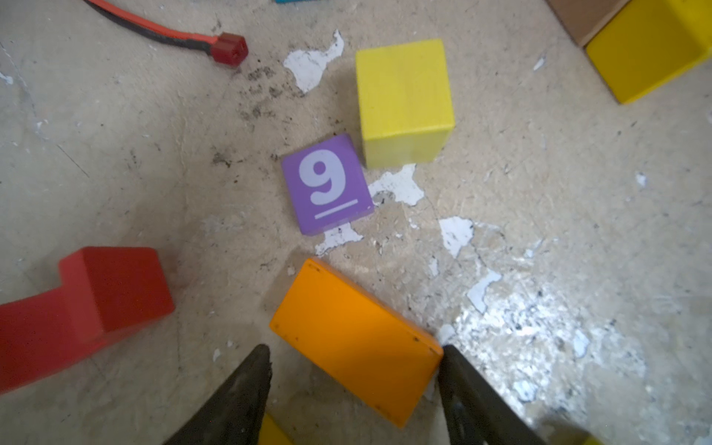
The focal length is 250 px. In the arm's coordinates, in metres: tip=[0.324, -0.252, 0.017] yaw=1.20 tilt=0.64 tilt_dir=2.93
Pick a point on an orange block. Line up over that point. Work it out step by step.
Orange block: at (355, 339)
Going straight down, the gripper lands at: (352, 363)
Gap right in the image ≈ 0.002 m
Gap up in the image ≈ 0.009 m
Image right, in the arm's axes = (cos(yaw), sin(yaw)) = (cos(1.20), sin(1.20)) = (0.362, 0.932)
Image up, in the arm's axes = (-sin(yaw), cos(yaw)) = (-0.932, 0.362)
Move = gap right · image right + gap up · image up = 0.002 · (0.362, 0.932) + 0.009 · (-0.932, 0.362) = (-0.008, 0.005) m
Target = tip + move = (0.324, -0.252) + (-0.008, 0.005) = (0.316, -0.247) m
Length of the move = √((-0.008)² + 0.005²) = 0.009 m
Lined up before moving (within 0.02 m)? 0.009 < 0.02, so yes
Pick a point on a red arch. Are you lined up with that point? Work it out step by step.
Red arch: at (85, 304)
Going straight down, the gripper lands at: (352, 363)
Gap right in the image ≈ -0.086 m
Gap up in the image ≈ 0.022 m
Image right, in the arm's axes = (cos(yaw), sin(yaw)) = (cos(1.20), sin(1.20)) = (0.362, 0.932)
Image up, in the arm's axes = (-sin(yaw), cos(yaw)) = (-0.932, 0.362)
Move = gap right · image right + gap up · image up = -0.086 · (0.362, 0.932) + 0.022 · (-0.932, 0.362) = (-0.052, -0.072) m
Target = tip + move = (0.324, -0.252) + (-0.052, -0.072) = (0.272, -0.324) m
Length of the move = √((-0.052)² + (-0.072)²) = 0.089 m
Lined up (within 0.02 m)? 0.089 ≥ 0.02, so no
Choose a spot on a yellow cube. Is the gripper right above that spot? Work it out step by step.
Yellow cube: at (404, 99)
Going straight down, the gripper lands at: (352, 363)
Gap right in the image ≈ 0.020 m
Gap up in the image ≈ 0.083 m
Image right, in the arm's axes = (cos(yaw), sin(yaw)) = (cos(1.20), sin(1.20)) = (0.362, 0.932)
Image up, in the arm's axes = (-sin(yaw), cos(yaw)) = (-0.932, 0.362)
Move = gap right · image right + gap up · image up = 0.020 · (0.362, 0.932) + 0.083 · (-0.932, 0.362) = (-0.070, 0.049) m
Target = tip + move = (0.324, -0.252) + (-0.070, 0.049) = (0.254, -0.203) m
Length of the move = √((-0.070)² + 0.049²) = 0.085 m
Lined up (within 0.02 m)? 0.085 ≥ 0.02, so no
